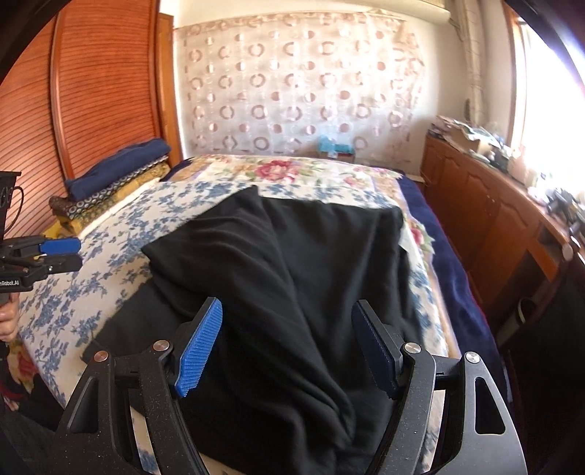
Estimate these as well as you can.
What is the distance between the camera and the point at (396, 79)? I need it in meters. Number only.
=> 1.401
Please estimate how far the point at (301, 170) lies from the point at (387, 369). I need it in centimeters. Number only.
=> 125.8
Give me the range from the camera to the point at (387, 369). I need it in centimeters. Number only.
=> 6.4
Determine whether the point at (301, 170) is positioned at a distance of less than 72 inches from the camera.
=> Yes
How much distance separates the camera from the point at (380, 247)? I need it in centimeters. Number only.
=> 22.9
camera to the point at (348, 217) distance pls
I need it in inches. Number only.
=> 11.0
